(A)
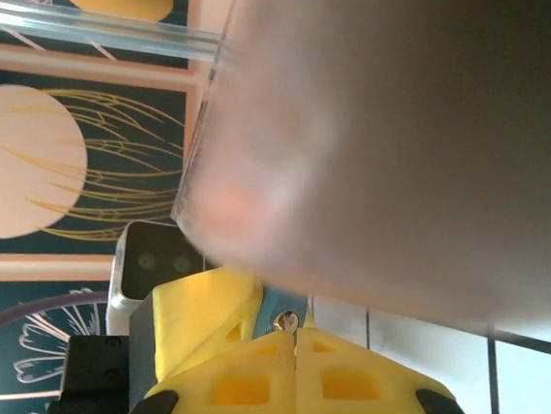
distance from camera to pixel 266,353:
7.8 cm
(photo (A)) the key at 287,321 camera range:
10.7 cm
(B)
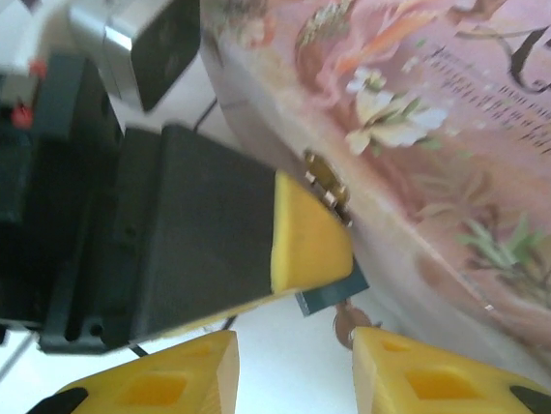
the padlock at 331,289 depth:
12.3 cm
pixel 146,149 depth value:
10.6 cm
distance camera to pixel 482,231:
9.9 cm
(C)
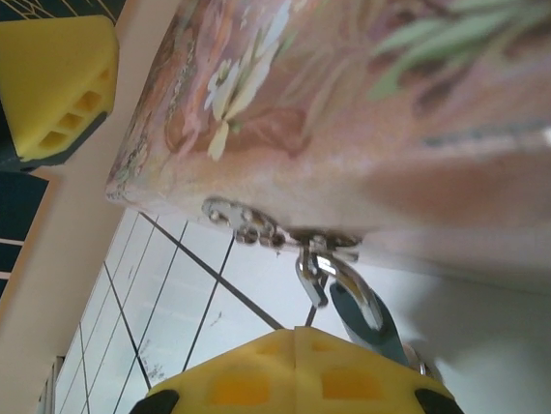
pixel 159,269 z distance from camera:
35.4 cm
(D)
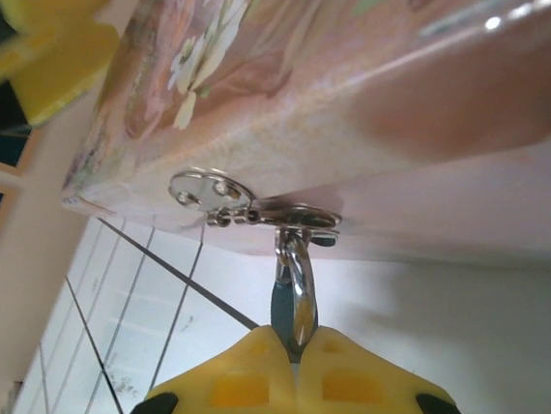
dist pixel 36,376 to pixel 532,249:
60.9 cm
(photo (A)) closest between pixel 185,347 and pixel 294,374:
Pixel 294,374
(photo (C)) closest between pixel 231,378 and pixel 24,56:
Pixel 231,378
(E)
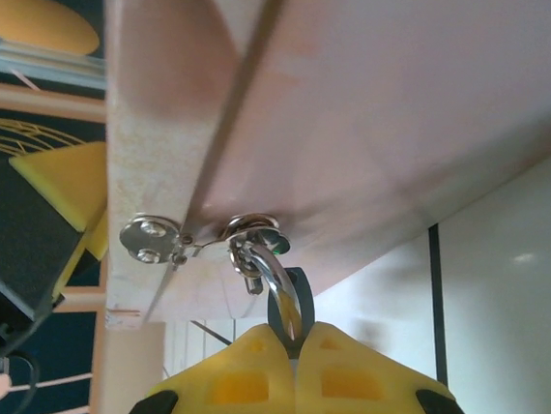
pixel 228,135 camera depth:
6.5 cm
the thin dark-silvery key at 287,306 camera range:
9.0 cm
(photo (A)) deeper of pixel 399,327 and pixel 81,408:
Pixel 399,327
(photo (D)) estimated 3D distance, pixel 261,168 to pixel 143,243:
29.7 cm
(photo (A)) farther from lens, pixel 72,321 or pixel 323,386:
Pixel 72,321
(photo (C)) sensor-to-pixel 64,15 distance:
59.8 cm
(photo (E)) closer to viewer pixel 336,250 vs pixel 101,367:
Pixel 336,250
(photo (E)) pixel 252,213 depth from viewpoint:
9.0 cm
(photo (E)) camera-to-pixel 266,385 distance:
6.8 cm
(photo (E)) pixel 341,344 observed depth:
7.9 cm
